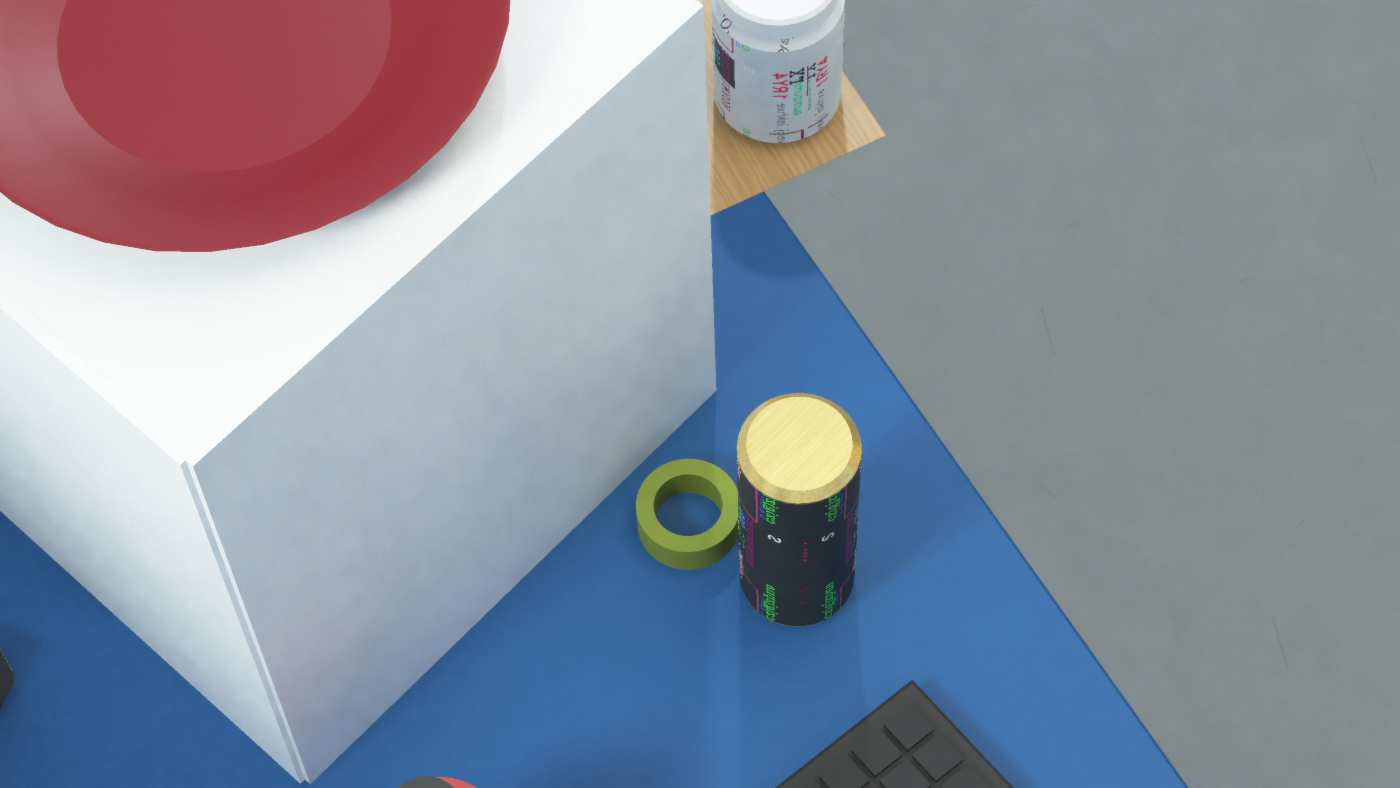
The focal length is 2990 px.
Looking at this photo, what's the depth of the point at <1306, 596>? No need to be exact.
7 ft.
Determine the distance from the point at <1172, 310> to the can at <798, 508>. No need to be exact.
4 ft.
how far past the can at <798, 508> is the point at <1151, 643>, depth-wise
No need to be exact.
3 ft.
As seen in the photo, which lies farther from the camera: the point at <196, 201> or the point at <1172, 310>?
The point at <1172, 310>.
